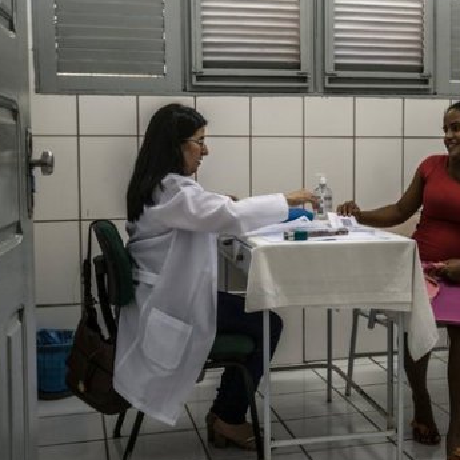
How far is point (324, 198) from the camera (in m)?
2.734
